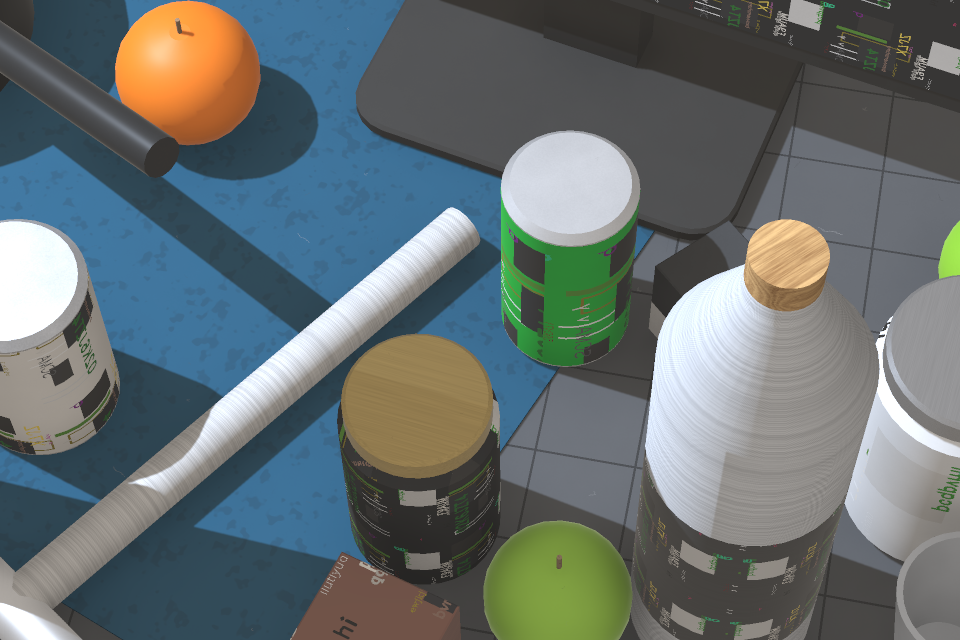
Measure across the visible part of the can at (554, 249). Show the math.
Physical size ~ 6.4 cm
Opposite edges: (501, 249), (634, 249)
Apparent size = 634 - 501 = 133 px
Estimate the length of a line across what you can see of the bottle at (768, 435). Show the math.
Physical size ~ 8.5 cm
Opposite edges: (648, 421), (860, 446)
Apparent size = sqrt((860 - 648)**2 + (446 - 421)**2) = 213 px
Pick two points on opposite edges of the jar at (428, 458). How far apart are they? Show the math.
Physical size ~ 7.1 cm
Opposite edges: (342, 460), (499, 458)
Apparent size = sqrt((499 - 342)**2 + (460 - 458)**2) = 157 px
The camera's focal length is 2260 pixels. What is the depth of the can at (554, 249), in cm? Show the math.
Distance = focal length * physical size / apparent size = 2260 * 6.4 / 133 = 108.8 cm
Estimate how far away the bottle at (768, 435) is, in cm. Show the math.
Distance = focal length * physical size / apparent size = 2260 * 8.5 / 213 = 90.2 cm
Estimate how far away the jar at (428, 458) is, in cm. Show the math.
Distance = focal length * physical size / apparent size = 2260 * 7.1 / 157 = 102.2 cm
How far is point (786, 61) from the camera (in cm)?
124.1
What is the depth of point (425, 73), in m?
1.239
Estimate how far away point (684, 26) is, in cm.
125.4
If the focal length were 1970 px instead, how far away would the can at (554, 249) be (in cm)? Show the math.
Distance = focal length * physical size / apparent size = 1970 * 6.4 / 133 = 94.8 cm
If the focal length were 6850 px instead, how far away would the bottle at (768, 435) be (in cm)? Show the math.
Distance = focal length * physical size / apparent size = 6850 * 8.5 / 213 = 273.4 cm
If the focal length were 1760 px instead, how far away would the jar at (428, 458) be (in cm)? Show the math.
Distance = focal length * physical size / apparent size = 1760 * 7.1 / 157 = 79.6 cm
